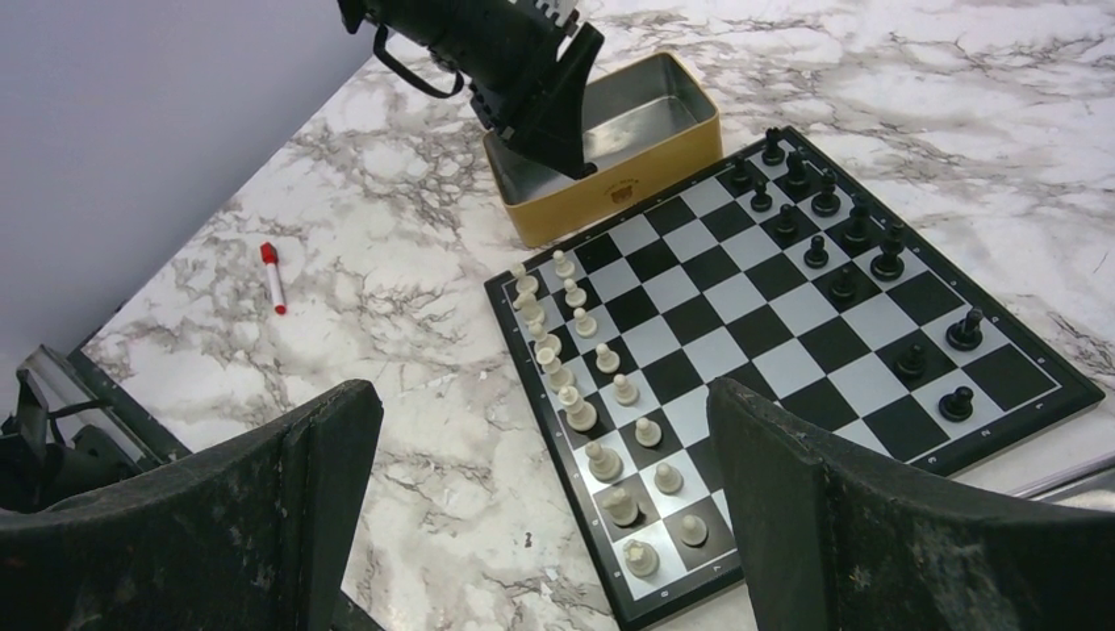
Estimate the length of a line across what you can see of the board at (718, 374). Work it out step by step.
Actual size: about 28.3 cm
Edges: (552, 457), (949, 260)
Size in pixels = sqrt((949 - 552)^2 + (457 - 260)^2) = 443 px
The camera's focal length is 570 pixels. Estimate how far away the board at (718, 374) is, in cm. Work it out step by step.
Distance from the camera = focal length * actual size / size in pixels = 570 * 28.3 / 443 = 36.4 cm
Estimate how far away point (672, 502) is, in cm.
33.1
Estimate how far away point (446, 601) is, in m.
0.36
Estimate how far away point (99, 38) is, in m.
0.60
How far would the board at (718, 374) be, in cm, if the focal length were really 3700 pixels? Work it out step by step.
Distance from the camera = focal length * actual size / size in pixels = 3700 * 28.3 / 443 = 236.4 cm
